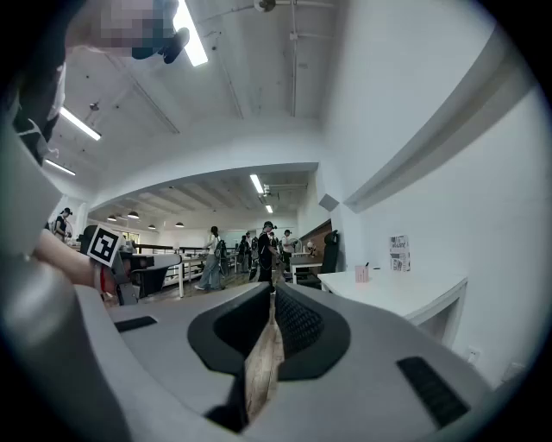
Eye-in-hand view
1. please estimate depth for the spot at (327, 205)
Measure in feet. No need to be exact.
Around 6 feet.
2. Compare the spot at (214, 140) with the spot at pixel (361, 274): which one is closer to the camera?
the spot at pixel (361, 274)
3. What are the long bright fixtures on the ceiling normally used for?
Lighting the room
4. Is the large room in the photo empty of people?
No
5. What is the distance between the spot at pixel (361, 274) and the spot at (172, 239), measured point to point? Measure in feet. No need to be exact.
Roughly 22 feet.
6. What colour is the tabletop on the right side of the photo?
White
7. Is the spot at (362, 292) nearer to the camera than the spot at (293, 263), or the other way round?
Closer: the spot at (362, 292)
